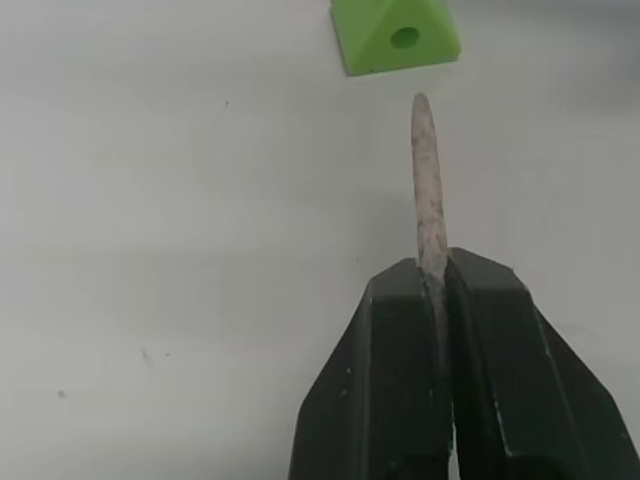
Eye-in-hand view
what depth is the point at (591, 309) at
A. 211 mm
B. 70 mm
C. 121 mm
C. 121 mm
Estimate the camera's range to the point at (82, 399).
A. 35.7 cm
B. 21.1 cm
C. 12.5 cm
C. 12.5 cm
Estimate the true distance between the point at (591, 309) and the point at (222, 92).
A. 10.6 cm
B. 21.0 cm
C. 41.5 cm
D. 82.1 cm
A. 10.6 cm
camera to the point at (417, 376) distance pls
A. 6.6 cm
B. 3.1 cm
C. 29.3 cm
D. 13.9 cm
A. 6.6 cm
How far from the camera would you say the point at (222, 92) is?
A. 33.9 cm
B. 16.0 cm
B. 16.0 cm
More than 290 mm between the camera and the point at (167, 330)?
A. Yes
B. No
B. No
